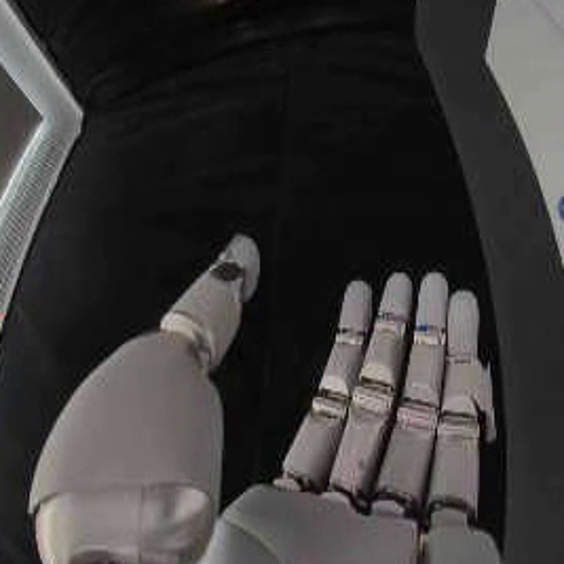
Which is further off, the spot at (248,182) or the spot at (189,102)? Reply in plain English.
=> The spot at (189,102) is further.
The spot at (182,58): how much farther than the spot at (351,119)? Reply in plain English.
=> Looks like 0.355 meters.
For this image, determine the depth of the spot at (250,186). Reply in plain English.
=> Close to 0.856 meters.
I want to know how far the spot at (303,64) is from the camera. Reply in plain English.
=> About 1.042 meters from the camera.
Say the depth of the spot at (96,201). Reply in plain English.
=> Estimated at 1.054 meters.
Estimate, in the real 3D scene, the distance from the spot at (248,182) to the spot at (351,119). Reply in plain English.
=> It comes to 0.372 meters.
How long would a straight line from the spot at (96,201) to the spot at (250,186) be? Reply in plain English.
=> Close to 0.716 meters.
